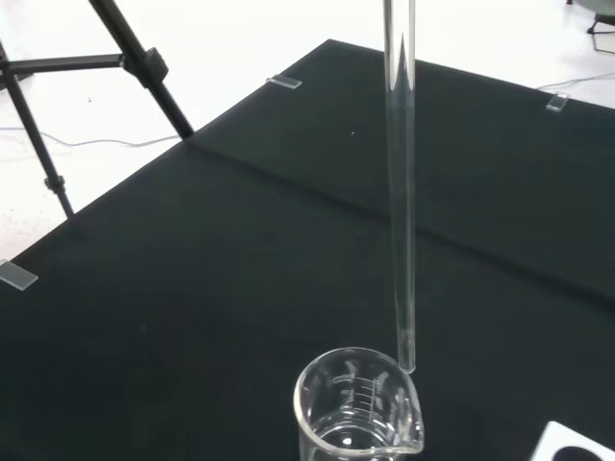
[request] I wonder if point 437,47 is further away from the camera than point 235,368.
[reply] yes
[request] Point 63,172 further away than point 5,366?
[reply] yes
[request] What's the depth of point 546,356 in this frame? Tell me briefly.
[reply] About 46.2 cm.
